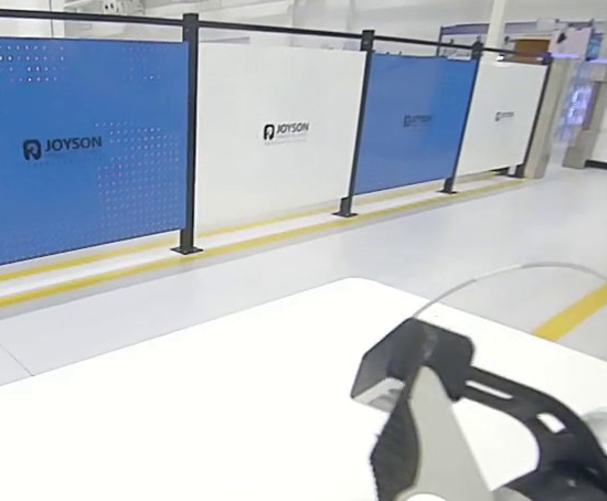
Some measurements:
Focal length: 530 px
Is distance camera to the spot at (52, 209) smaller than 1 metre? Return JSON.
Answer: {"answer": false}
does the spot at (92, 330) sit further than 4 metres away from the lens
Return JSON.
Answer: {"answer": false}
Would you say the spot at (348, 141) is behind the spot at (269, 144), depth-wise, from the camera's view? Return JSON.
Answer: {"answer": true}
